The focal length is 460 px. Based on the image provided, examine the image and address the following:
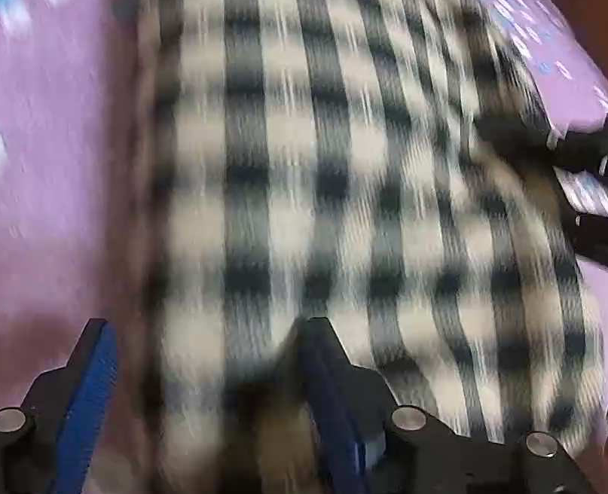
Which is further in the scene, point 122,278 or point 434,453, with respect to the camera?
point 122,278

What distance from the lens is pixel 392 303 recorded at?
14.4cm

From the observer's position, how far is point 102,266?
6.23 inches

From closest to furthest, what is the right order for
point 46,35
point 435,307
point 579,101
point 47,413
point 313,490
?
1. point 47,413
2. point 313,490
3. point 435,307
4. point 46,35
5. point 579,101

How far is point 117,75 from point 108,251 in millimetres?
90

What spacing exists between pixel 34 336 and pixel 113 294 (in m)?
0.033

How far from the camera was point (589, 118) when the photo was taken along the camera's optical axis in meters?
0.389

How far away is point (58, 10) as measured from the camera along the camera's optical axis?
0.195 metres

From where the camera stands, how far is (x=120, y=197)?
171 millimetres

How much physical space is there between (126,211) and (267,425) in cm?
10.2

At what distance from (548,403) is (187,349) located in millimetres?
129

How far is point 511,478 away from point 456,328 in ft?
0.279

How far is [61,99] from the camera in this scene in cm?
17.7

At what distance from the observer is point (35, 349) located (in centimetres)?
13.6

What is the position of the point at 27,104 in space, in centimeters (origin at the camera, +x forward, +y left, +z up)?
(16.9, 11.9, 6.2)

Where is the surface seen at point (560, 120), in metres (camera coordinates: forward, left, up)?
(0.353, -0.230, 0.102)

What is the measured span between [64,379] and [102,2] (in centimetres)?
21.3

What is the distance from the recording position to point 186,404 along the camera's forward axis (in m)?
0.112

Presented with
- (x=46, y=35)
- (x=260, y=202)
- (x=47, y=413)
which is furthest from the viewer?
(x=46, y=35)

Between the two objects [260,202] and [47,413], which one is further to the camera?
[260,202]

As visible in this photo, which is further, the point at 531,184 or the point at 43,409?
the point at 531,184

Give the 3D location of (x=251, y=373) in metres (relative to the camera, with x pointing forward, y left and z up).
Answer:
(0.117, 0.013, -0.033)

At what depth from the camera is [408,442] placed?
0.075 m
